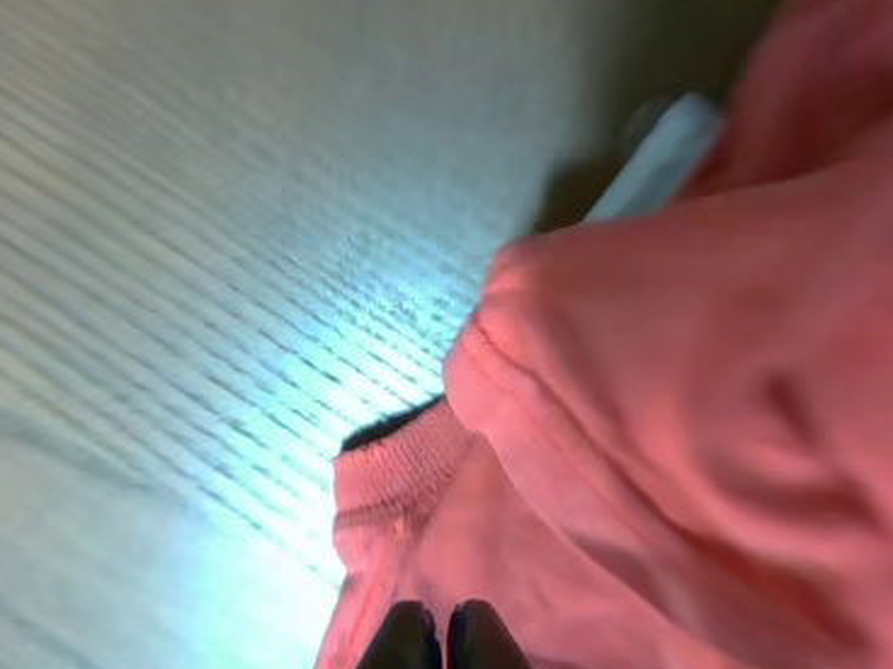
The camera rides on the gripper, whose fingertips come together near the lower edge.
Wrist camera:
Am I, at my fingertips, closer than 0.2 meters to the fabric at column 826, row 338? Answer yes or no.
Yes
